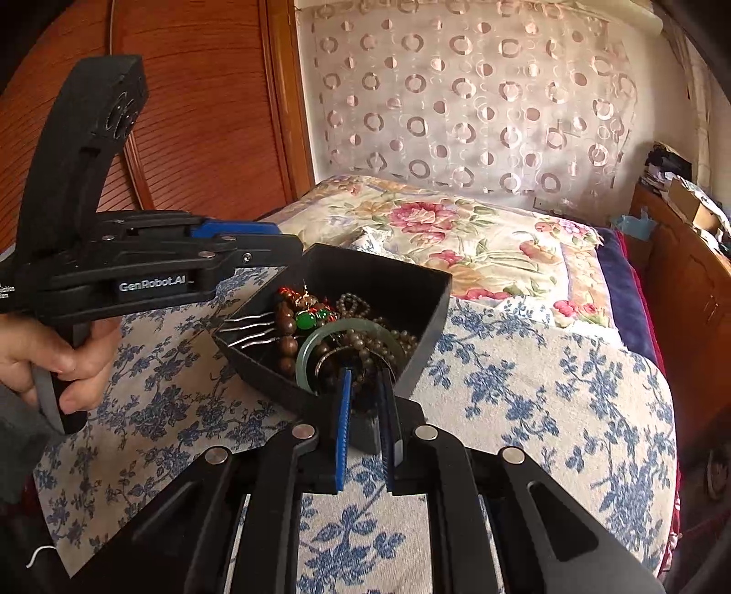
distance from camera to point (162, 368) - 22.5 cm
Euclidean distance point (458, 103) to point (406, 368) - 193.1 cm
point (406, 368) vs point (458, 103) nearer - point (406, 368)
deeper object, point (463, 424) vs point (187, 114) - point (187, 114)
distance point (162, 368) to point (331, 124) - 220.6 cm
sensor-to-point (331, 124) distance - 185.3 cm
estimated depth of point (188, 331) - 26.2 cm
